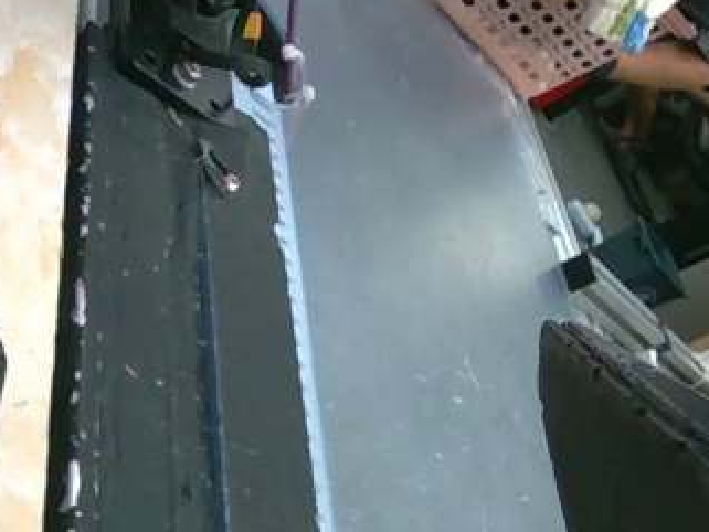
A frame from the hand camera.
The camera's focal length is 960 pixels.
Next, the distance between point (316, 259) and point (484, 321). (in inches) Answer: 7.3 inches
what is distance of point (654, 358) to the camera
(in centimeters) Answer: 85.1 centimeters
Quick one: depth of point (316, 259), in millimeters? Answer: 462 millimeters
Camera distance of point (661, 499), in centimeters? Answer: 10.9 centimeters
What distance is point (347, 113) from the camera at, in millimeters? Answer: 582 millimeters
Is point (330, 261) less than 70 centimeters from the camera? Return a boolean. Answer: true
